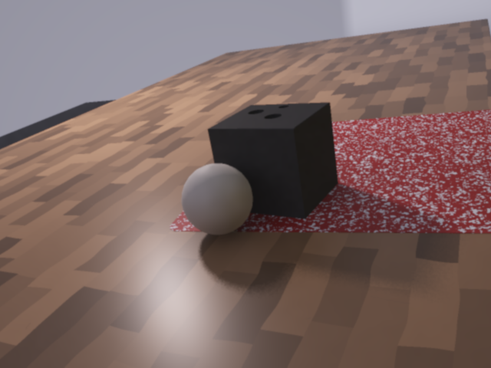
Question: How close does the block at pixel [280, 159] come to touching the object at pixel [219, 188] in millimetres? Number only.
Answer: 5

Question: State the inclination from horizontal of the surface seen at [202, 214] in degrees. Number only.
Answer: 89

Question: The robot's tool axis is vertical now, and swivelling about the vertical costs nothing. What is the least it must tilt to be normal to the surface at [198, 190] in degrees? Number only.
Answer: 51

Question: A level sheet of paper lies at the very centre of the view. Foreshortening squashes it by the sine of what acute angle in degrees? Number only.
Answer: 22

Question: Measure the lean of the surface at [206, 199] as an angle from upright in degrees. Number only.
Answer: 25

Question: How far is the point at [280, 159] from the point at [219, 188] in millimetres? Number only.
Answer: 56

